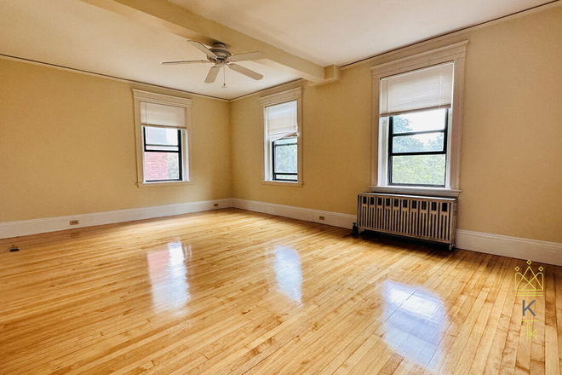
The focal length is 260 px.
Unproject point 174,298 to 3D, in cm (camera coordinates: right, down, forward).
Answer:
(-97, 101, 239)

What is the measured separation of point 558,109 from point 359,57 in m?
2.65

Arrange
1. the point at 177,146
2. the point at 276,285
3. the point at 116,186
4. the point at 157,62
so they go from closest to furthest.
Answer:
the point at 276,285 → the point at 157,62 → the point at 116,186 → the point at 177,146

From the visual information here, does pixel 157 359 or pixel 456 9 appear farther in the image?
pixel 456 9

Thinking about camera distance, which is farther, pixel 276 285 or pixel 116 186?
pixel 116 186

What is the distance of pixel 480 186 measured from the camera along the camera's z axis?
11.4 ft

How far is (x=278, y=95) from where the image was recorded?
5.94 meters

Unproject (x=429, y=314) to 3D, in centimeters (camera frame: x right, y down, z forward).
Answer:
(118, 101, 209)

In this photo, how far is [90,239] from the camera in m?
4.32

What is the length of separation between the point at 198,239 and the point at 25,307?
2.21 m

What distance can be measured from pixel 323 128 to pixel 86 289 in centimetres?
435

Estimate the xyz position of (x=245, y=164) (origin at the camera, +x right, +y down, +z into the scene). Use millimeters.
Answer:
(-950, -629, 7047)

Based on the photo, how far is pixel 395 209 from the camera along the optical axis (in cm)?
401

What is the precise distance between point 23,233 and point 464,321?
6.37 meters

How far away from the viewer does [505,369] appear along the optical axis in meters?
1.52

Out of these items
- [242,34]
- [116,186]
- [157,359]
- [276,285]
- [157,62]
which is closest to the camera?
[157,359]

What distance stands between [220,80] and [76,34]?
8.07 ft

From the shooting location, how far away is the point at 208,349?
1.71 meters

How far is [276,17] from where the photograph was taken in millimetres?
3199

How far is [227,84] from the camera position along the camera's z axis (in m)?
5.79

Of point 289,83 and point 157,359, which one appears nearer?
point 157,359

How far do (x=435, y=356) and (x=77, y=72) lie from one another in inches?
260

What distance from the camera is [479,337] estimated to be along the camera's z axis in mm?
1809
